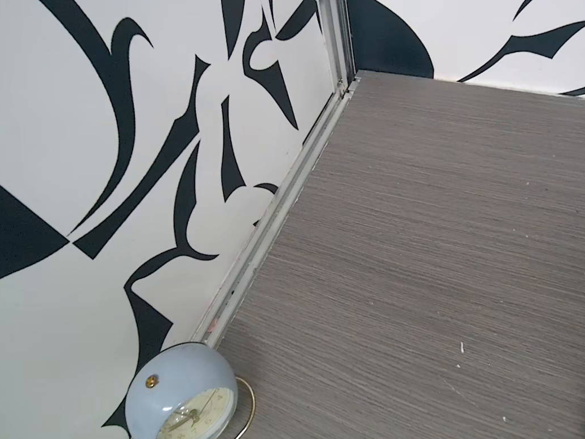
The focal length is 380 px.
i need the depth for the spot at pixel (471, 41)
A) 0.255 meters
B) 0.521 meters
B)
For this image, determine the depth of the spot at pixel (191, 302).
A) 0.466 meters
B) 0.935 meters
A)
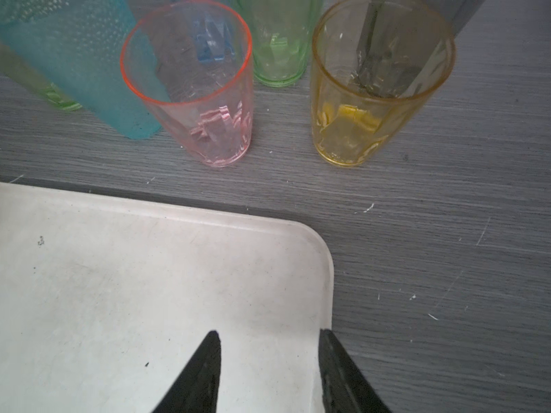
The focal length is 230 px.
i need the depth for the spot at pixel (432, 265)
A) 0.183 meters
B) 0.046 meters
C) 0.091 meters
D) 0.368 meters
A)
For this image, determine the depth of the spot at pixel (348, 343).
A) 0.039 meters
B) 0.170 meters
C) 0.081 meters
B)
